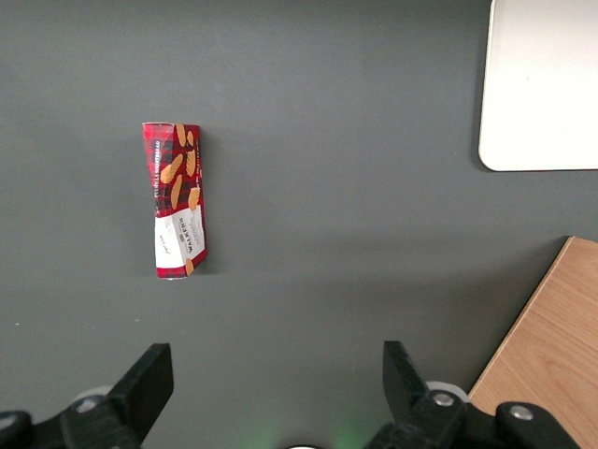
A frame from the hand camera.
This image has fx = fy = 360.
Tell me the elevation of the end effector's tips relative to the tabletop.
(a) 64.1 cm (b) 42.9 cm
b
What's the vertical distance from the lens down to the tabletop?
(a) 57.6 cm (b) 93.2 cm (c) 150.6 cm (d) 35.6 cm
a
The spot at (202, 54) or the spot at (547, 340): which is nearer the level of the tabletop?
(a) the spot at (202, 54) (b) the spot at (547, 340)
a
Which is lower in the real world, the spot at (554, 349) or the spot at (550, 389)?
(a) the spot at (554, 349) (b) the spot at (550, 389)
a
